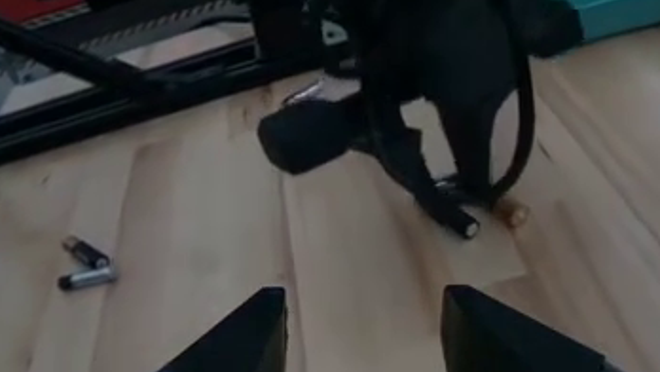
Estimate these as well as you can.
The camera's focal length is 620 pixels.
quick q: the surface at <114, 361> under 0.85 meters from the cam?
Yes.
What is the distance between the surface at <302, 234> and the surface at <114, 361>, measured point to point?
0.15 meters.
Is it the surface at <105, 145> or the surface at <569, 194> that's farther from the camera?
The surface at <105, 145>.
Using depth, how far is the surface at <238, 232> from the surface at <569, 194>?
0.22 meters.
